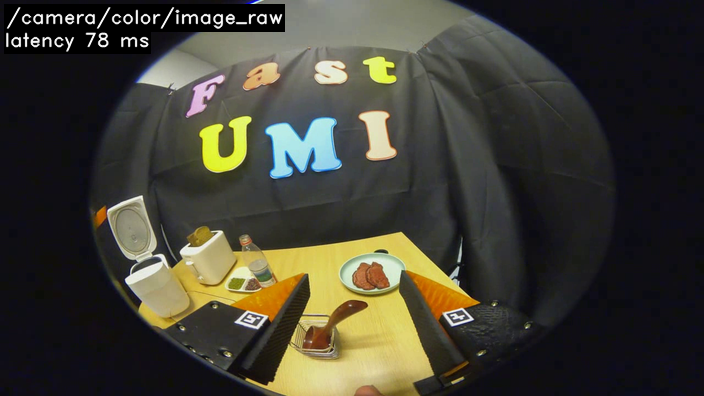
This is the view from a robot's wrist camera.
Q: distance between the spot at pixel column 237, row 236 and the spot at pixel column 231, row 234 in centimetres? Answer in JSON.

{"answer_cm": 3.9}

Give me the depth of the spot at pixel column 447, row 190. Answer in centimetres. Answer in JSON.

{"answer_cm": 88.0}

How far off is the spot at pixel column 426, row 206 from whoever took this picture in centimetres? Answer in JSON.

{"answer_cm": 88.8}

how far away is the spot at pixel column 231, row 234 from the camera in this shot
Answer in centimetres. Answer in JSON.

{"answer_cm": 80.2}

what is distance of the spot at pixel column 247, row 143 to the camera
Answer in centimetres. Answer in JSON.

{"answer_cm": 75.0}

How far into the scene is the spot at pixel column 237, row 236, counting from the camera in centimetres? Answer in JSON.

{"answer_cm": 80.9}

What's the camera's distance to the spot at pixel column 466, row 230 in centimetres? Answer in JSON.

{"answer_cm": 76.4}

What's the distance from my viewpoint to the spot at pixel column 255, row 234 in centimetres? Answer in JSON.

{"answer_cm": 82.8}

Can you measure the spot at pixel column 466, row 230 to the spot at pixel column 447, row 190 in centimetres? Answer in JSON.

{"answer_cm": 26.7}

